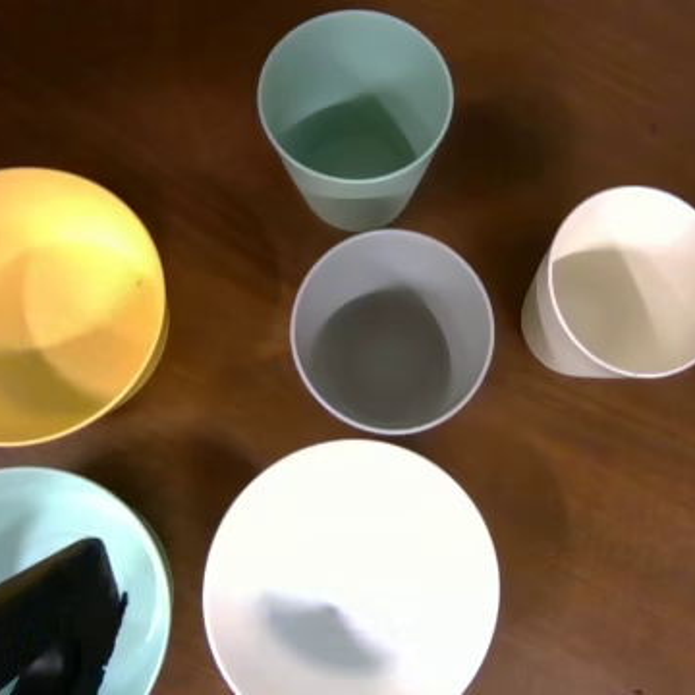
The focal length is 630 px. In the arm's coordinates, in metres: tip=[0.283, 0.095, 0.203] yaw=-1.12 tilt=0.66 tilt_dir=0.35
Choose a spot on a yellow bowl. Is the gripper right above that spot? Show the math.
Yellow bowl: pixel (16, 319)
Where the gripper would land: (384, 506)
Error right in the picture ~ -0.180 m
Error up in the picture ~ 0.085 m
Picture right, in the arm's axes = (cos(yaw), sin(yaw)) = (cos(-1.12), sin(-1.12)) = (0.436, -0.900)
Picture up, in the arm's axes = (-sin(yaw), cos(yaw)) = (0.900, 0.436)
Move = error right * picture right + error up * picture up = -0.180 * (0.436, -0.900) + 0.085 * (0.900, 0.436) = (-0.002, 0.199) m
Goal = tip + move = (0.283, 0.095) + (-0.002, 0.199) = (0.281, 0.294) m
Length of the move = sqrt((-0.002)**2 + 0.199**2) = 0.199 m
Lined up (within 0.02 m)? 0.199 >= 0.02, so no
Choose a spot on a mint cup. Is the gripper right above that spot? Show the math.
Mint cup: pixel (354, 83)
Where the gripper would land: (384, 506)
Error right in the picture ~ -0.019 m
Error up in the picture ~ 0.192 m
Picture right, in the arm's axes = (cos(yaw), sin(yaw)) = (cos(-1.12), sin(-1.12)) = (0.436, -0.900)
Picture up, in the arm's axes = (-sin(yaw), cos(yaw)) = (0.900, 0.436)
Move = error right * picture right + error up * picture up = -0.019 * (0.436, -0.900) + 0.192 * (0.900, 0.436) = (0.165, 0.101) m
Goal = tip + move = (0.283, 0.095) + (0.165, 0.101) = (0.448, 0.196) m
Length of the move = sqrt(0.165**2 + 0.101**2) = 0.193 m
Lined up (within 0.02 m)? 0.193 >= 0.02, so no
